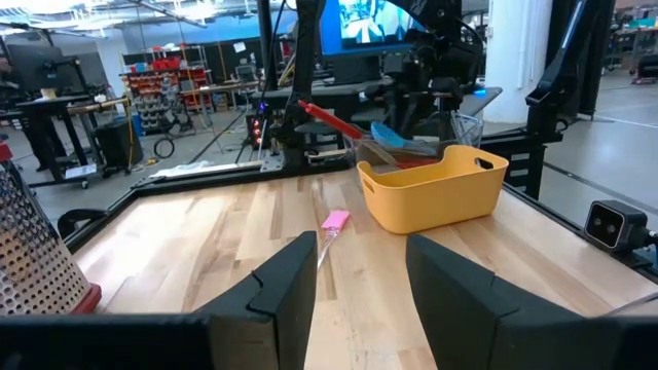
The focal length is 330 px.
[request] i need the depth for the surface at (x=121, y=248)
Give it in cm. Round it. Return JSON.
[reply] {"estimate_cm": 54}
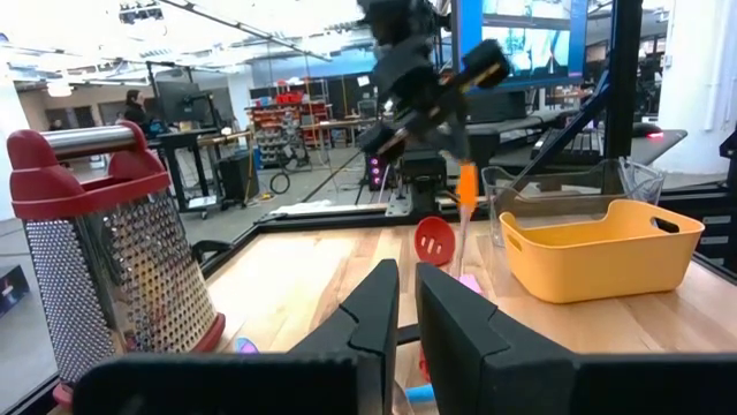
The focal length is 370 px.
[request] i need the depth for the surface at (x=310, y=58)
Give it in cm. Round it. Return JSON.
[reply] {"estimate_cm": 504}
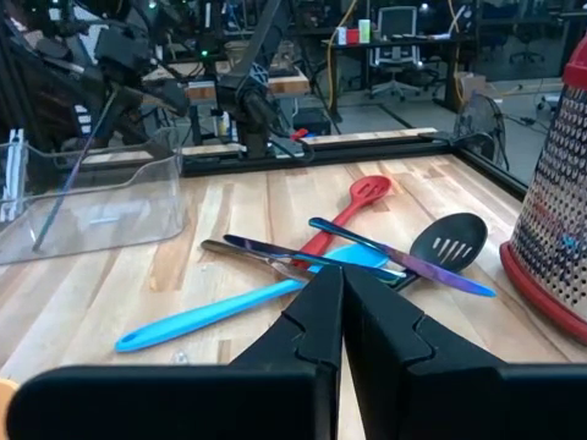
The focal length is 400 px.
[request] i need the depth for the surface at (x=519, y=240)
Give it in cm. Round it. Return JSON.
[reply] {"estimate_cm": 38}
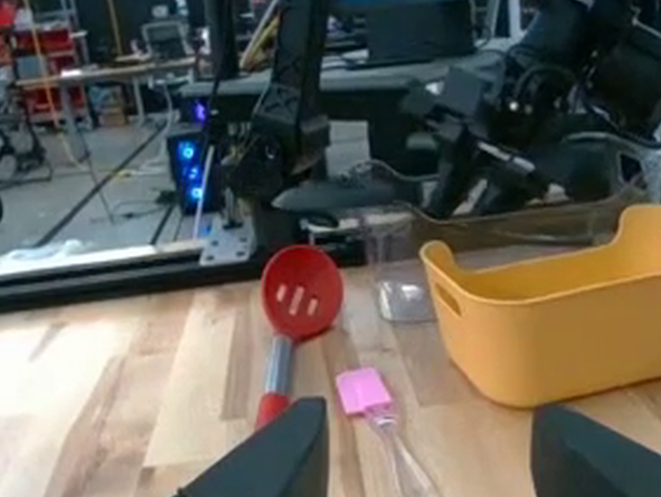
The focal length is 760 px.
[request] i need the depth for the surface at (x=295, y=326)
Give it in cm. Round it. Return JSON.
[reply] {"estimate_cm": 62}
